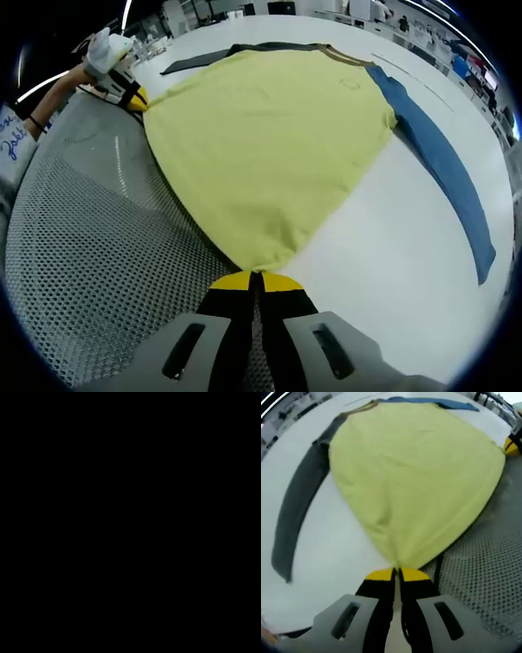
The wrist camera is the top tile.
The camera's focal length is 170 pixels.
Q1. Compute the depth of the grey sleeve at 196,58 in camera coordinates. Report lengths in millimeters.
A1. That's 360 mm.

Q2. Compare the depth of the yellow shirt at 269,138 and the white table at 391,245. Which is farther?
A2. Looks like the yellow shirt.

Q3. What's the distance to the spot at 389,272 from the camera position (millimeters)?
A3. 101 mm from the camera.

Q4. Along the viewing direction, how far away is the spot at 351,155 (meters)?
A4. Maybe 0.149 m.

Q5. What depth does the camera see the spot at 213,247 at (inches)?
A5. Maybe 5.6 in.

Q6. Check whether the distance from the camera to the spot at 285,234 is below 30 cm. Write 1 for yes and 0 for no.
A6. 1

